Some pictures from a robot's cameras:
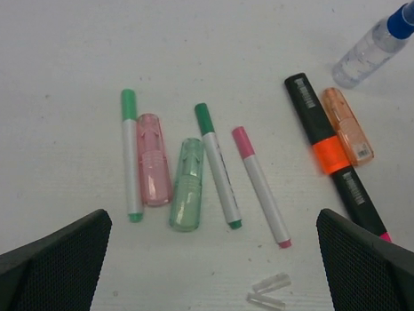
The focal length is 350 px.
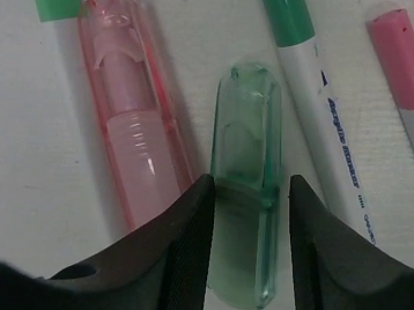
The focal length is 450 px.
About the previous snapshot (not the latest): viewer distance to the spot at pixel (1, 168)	31 cm
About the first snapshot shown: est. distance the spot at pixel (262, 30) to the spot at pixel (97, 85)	18 cm
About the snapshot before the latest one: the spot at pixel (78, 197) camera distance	31 cm
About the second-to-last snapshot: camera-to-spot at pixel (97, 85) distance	34 cm
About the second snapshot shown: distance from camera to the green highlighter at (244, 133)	14 cm
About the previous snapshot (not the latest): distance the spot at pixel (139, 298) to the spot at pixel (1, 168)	17 cm
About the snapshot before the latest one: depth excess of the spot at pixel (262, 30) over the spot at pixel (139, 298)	7 cm
